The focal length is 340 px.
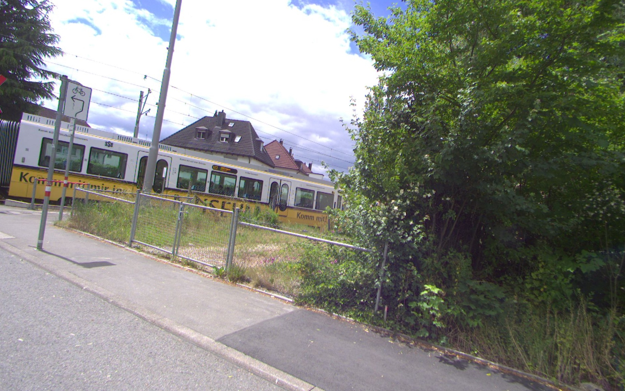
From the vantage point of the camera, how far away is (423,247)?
4.41 metres

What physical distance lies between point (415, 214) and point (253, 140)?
3994cm

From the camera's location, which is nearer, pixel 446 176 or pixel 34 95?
pixel 446 176

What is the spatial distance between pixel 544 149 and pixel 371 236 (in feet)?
9.17

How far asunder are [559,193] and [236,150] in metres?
37.8

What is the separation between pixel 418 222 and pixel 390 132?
1429 millimetres

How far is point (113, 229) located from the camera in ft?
27.8

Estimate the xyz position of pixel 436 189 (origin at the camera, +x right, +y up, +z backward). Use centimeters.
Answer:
(166, 8, -455)

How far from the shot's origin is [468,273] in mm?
4223

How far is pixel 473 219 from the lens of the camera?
550cm

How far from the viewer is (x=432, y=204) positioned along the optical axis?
4.26 m

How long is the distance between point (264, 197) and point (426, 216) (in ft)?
53.4

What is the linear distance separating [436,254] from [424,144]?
1.42 meters

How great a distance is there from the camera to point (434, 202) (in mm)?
4474

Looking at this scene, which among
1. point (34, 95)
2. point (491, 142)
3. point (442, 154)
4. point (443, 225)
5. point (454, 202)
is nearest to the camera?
point (442, 154)

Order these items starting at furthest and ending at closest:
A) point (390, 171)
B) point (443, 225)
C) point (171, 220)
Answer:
point (171, 220) > point (390, 171) > point (443, 225)

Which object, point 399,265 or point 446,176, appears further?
point 399,265

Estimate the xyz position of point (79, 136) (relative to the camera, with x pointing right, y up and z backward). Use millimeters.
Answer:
(-10122, 2459, -14931)

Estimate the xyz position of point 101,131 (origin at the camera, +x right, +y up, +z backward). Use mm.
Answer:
(-9718, 2825, -15841)

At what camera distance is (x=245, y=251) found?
864 cm

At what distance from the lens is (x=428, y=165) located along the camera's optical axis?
14.2 ft

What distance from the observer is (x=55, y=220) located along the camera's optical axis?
9.93 metres
